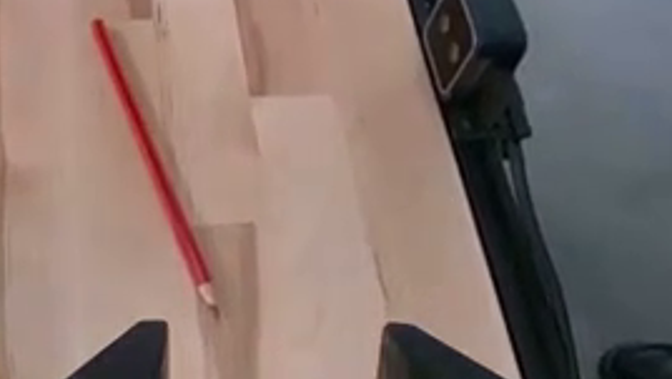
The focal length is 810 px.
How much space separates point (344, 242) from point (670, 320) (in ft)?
3.639

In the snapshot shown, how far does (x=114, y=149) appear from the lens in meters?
0.383

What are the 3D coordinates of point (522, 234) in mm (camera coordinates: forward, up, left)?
(391, -21, -84)

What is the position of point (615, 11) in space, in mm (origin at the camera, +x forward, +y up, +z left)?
(1665, 339, -526)

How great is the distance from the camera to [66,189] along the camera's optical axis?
36.8 centimetres

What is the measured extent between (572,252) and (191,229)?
3.627ft

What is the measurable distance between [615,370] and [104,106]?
1.062 meters

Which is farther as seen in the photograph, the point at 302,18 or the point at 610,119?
the point at 610,119

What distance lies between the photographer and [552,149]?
1477 mm

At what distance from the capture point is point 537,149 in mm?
1472

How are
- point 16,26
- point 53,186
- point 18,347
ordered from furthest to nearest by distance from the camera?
point 16,26, point 53,186, point 18,347

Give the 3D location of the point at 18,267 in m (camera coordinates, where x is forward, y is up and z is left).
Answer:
(0.345, -0.035, 0.141)

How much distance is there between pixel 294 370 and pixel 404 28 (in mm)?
199

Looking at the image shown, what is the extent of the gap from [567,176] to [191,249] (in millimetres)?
1181

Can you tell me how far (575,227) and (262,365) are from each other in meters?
1.140

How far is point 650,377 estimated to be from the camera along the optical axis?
124.3 cm

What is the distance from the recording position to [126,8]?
0.426 m

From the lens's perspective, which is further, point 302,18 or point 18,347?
point 302,18

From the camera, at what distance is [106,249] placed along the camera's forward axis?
356 mm

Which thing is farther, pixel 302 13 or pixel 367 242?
pixel 302 13

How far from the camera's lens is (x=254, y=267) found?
36.4 centimetres

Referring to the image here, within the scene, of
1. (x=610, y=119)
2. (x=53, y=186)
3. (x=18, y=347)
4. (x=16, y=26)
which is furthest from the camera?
(x=610, y=119)

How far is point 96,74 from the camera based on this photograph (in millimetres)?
402
